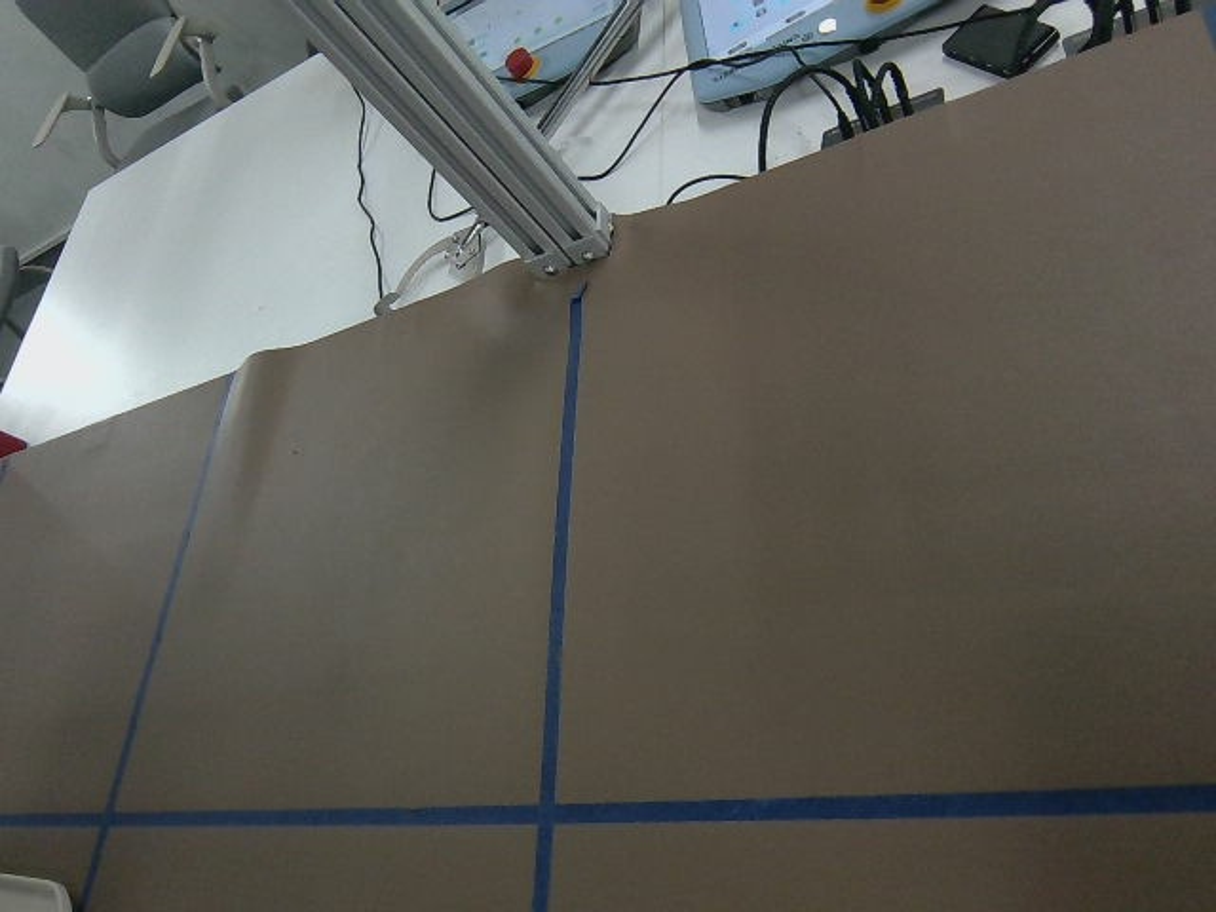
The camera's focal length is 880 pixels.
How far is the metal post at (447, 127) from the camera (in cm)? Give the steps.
Real size ≈ 6.6 cm
Opposite edges: (421, 153), (496, 81)
Apparent size = sqrt((496 - 421)^2 + (153 - 81)^2) = 104 px
Depth = focal length * real size / apparent size = 880 * 6.6 / 104 = 55.8 cm
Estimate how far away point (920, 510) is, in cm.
43.6
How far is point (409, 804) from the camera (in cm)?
52.0
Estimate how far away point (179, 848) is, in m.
0.60
